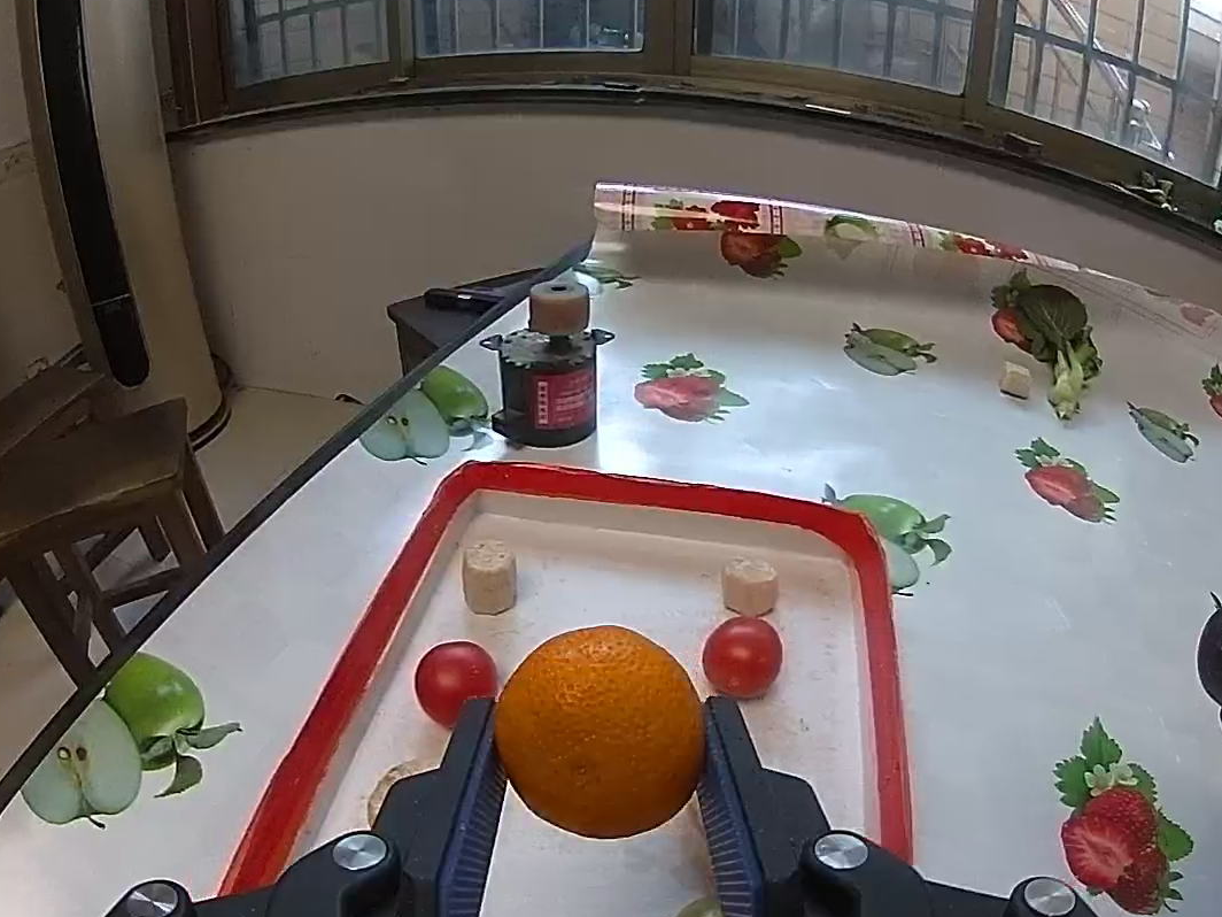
Planning a pinch grasp: is the red tomato @ 744,654 narrower than the 0.6 inches finger gap? True or false?
false
What is the distance between the camera and the red tomato @ 744,654? A rough figure will do.
10 inches
Is it the fruit-printed cloth or the wooden stool @ 113,478 that's closer to the camera?
the fruit-printed cloth
